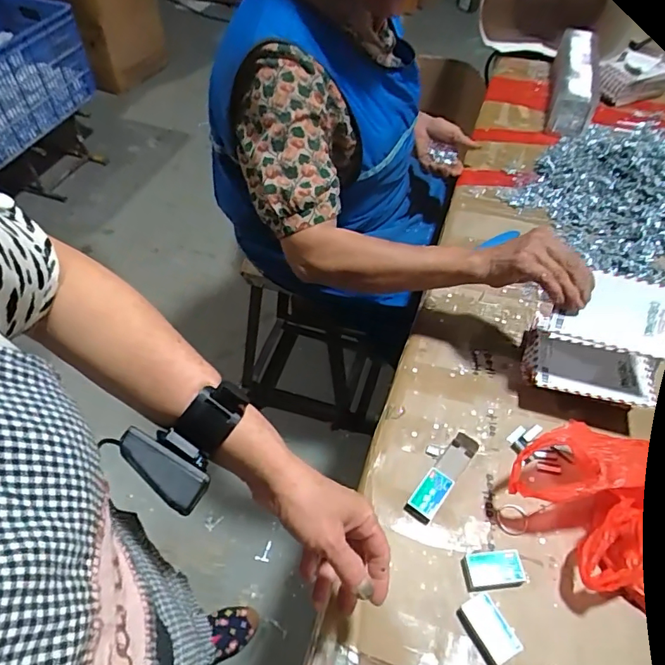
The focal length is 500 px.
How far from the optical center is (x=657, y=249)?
0.773m

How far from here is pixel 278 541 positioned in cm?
120.5

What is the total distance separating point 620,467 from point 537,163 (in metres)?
0.628

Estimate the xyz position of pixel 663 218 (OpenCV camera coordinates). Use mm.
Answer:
(523, -181, 790)

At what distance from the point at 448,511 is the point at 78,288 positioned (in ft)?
1.335

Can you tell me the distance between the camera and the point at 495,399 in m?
0.610

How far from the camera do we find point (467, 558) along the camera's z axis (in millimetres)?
491

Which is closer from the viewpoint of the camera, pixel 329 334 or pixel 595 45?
pixel 595 45

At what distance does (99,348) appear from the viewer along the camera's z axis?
0.341m

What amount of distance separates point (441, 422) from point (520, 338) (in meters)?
0.174

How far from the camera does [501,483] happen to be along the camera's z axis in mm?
546

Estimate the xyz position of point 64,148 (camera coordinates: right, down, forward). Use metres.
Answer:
(-1.132, -0.777, 2.108)

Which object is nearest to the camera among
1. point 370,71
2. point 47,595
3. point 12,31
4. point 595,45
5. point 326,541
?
point 47,595

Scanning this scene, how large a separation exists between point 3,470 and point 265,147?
538 mm

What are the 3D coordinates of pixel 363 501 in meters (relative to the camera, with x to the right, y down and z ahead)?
(0.024, 0.131, 0.386)

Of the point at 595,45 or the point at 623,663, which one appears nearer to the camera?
the point at 623,663

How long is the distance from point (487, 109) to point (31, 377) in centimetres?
104.7

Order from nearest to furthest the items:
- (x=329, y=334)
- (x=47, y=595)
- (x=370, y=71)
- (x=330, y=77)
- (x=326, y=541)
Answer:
(x=47, y=595) < (x=326, y=541) < (x=330, y=77) < (x=370, y=71) < (x=329, y=334)

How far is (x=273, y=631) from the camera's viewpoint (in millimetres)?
1088

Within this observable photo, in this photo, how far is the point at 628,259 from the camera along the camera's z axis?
2.491 feet

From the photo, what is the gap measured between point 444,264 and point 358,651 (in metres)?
0.408

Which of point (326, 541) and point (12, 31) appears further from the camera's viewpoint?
point (12, 31)

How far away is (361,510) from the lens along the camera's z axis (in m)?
0.381
